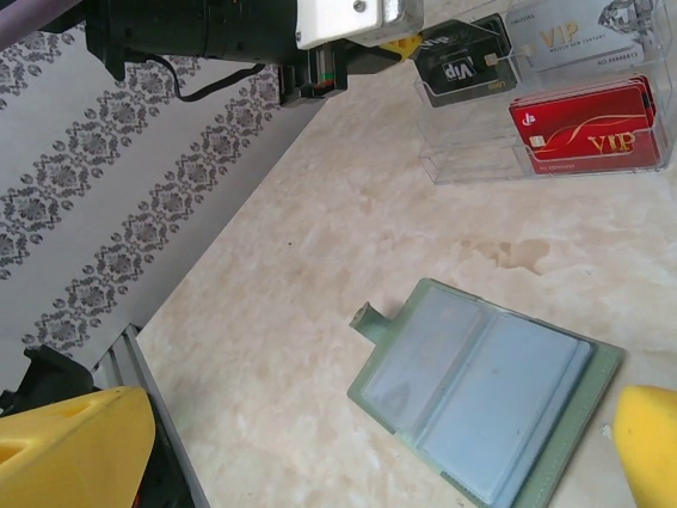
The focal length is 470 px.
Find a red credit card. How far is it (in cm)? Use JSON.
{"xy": [591, 128], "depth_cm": 30.8}
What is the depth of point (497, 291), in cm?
31.7
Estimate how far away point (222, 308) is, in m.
0.55
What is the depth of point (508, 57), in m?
0.35
